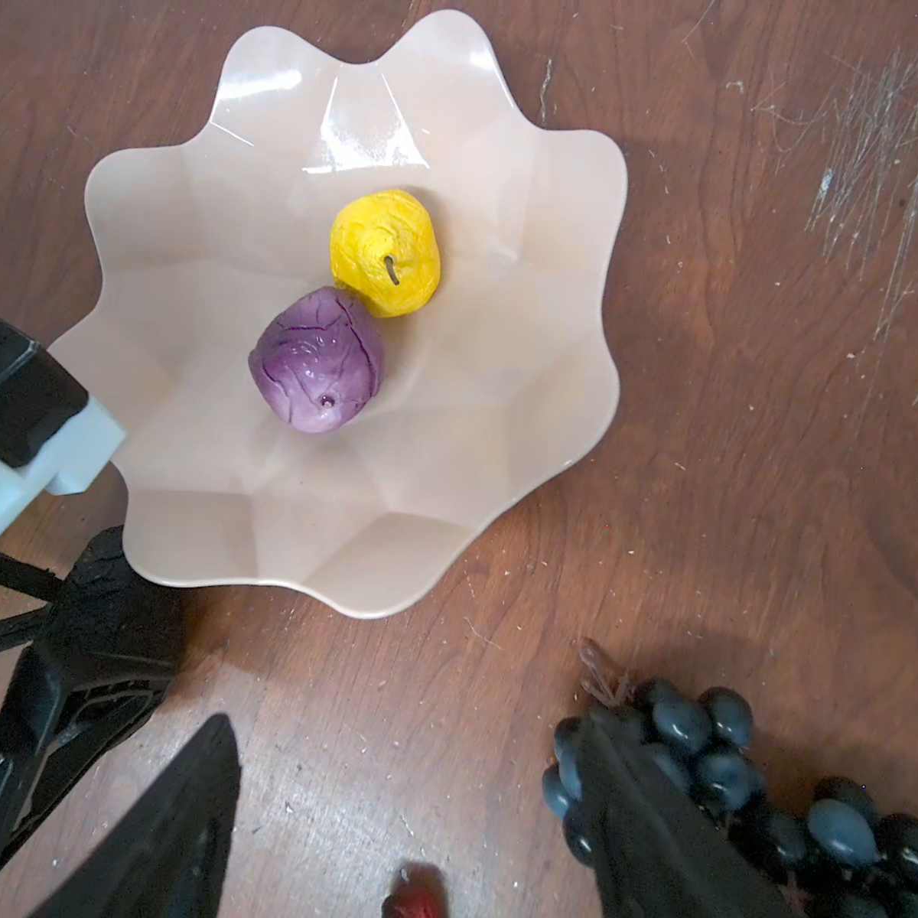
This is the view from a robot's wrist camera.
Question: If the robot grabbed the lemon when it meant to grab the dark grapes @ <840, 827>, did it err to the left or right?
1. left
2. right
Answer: 1. left

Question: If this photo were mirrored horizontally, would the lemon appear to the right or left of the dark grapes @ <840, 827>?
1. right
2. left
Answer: 1. right

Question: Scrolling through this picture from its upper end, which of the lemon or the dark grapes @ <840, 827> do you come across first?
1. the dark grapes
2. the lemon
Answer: 2. the lemon

